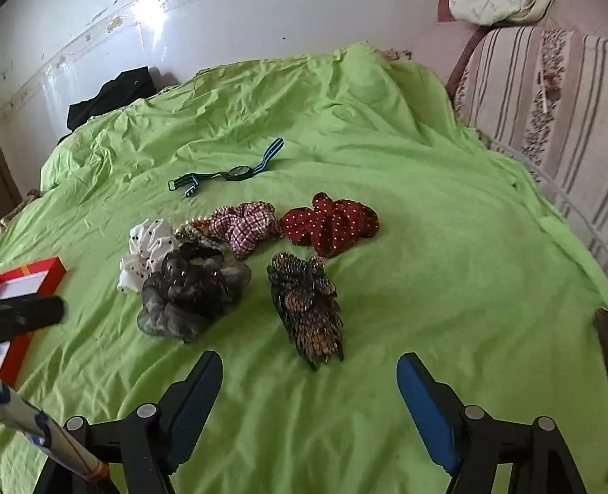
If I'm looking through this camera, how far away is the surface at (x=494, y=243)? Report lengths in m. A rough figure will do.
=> 0.24
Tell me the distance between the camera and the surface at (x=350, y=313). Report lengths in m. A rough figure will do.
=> 0.21
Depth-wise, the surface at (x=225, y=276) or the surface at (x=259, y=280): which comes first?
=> surface at (x=225, y=276)
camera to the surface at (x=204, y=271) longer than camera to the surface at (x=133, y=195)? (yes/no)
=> No
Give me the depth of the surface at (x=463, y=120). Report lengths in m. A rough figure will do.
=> 0.45
